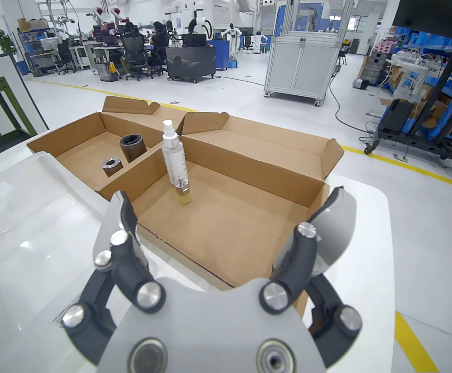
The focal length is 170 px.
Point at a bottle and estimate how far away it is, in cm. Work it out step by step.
Position in the image: (173, 158)
Endpoints: (165, 120), (179, 177)
Apparent span = √((179 − 165)² + (177 − 120)²) = 59 px
Actual span ≈ 11.6 cm
Distance = focal length × actual span ÷ apparent span = 170 × 11.6 ÷ 59 = 33.4 cm
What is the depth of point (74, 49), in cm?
427.5
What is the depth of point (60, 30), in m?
4.059
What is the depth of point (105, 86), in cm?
344.2
